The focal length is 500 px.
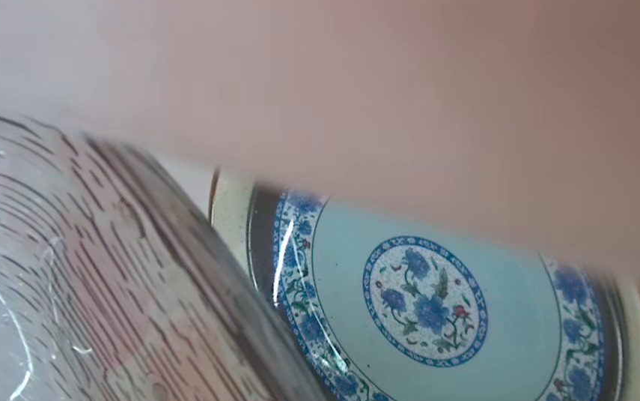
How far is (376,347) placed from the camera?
22.1 cm

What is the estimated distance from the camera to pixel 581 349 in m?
0.160

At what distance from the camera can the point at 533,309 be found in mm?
164

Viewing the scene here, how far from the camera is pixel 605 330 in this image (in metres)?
0.155

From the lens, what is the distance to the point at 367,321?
0.721 feet

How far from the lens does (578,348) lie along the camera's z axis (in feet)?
0.526

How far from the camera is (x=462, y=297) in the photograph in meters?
0.184
